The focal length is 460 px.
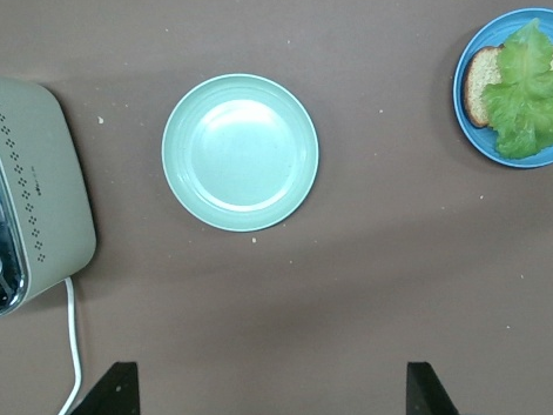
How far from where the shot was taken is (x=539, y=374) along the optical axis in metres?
0.642

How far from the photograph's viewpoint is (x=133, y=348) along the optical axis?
655 millimetres

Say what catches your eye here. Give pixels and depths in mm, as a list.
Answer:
- green lettuce leaf [528,92]: 544 mm
- empty mint-green plate [241,152]: 598 mm
- toaster [35,206]: 485 mm

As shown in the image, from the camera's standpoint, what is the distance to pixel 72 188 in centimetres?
57.0

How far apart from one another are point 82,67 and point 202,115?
0.549 feet

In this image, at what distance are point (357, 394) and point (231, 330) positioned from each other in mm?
204

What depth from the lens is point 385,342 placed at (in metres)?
0.642

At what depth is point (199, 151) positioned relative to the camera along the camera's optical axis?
0.598 meters

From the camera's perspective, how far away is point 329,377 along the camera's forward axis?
0.652 metres

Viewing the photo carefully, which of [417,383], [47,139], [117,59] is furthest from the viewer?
[117,59]

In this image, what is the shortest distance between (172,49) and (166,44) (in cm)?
1.0

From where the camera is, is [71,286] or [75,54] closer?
[75,54]

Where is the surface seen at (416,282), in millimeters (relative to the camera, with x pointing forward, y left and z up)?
(627, -195, -105)

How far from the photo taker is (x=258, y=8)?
1.893 feet

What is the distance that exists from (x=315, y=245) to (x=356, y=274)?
0.233 ft

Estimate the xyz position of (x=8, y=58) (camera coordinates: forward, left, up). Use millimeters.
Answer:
(597, 343, 192)

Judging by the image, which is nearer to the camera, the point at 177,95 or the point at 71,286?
the point at 177,95

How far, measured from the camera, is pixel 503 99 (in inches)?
21.67
